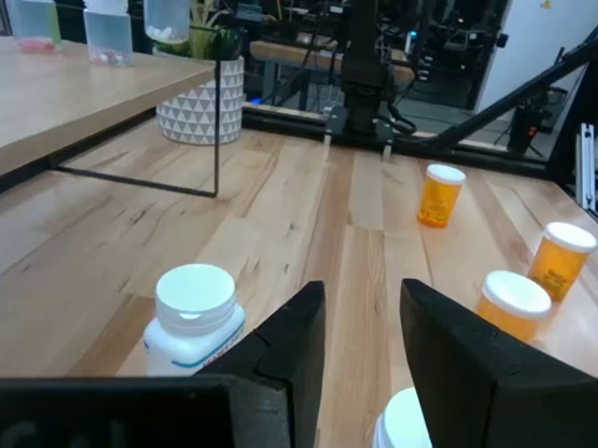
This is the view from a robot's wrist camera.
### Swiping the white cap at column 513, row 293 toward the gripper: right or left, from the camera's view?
Left

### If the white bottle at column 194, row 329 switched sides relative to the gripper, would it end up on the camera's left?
No

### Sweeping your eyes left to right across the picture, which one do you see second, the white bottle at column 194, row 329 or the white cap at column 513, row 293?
The white cap

